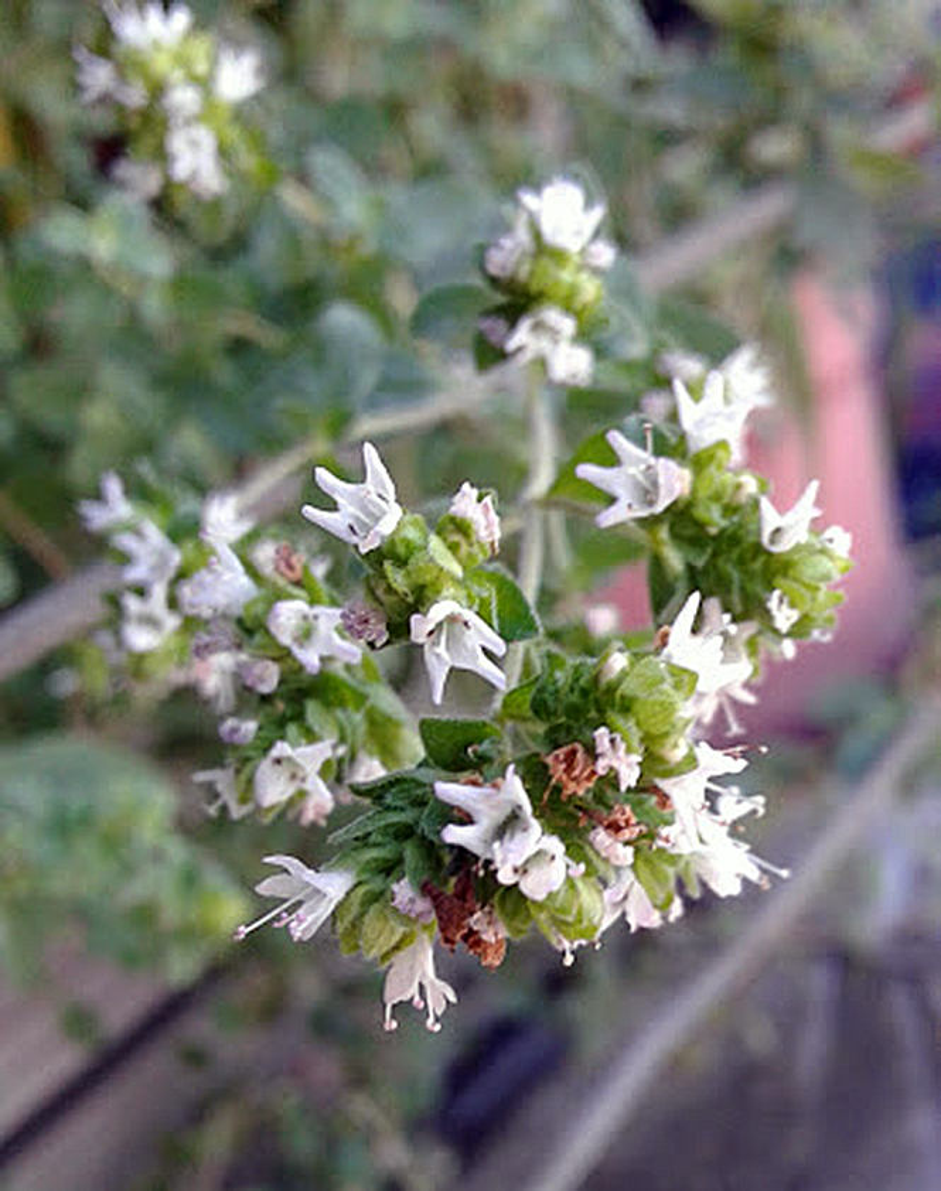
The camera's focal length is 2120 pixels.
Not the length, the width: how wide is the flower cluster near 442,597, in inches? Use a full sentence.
The real width of the flower cluster near 442,597 is roughly 1.4 in.
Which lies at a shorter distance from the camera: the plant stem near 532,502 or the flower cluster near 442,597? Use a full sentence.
Between the plant stem near 532,502 and the flower cluster near 442,597, the one closer to the camera is the flower cluster.
